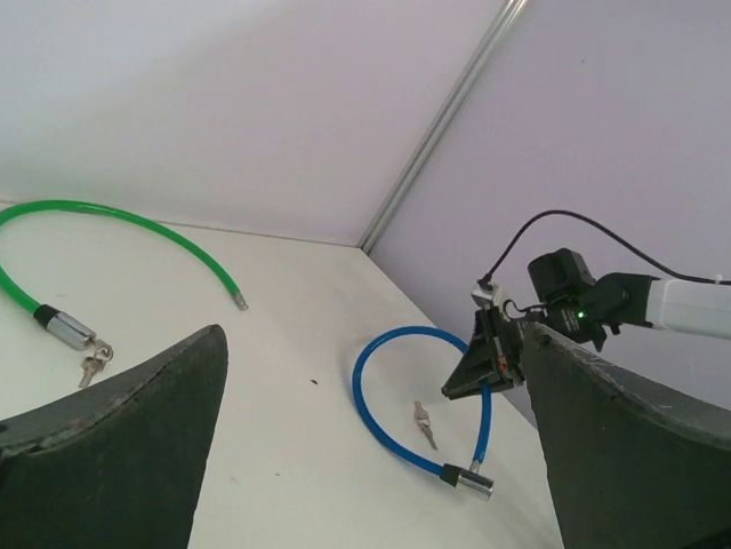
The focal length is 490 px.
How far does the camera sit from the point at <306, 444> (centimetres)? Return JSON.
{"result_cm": 53.9}

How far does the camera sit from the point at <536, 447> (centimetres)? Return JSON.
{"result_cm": 79.1}

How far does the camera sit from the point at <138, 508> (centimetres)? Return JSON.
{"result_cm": 9.4}

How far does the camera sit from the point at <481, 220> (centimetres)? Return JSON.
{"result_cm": 99.8}

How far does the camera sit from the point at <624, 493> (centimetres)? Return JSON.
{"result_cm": 8.6}

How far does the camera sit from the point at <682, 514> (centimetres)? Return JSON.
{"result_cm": 6.9}

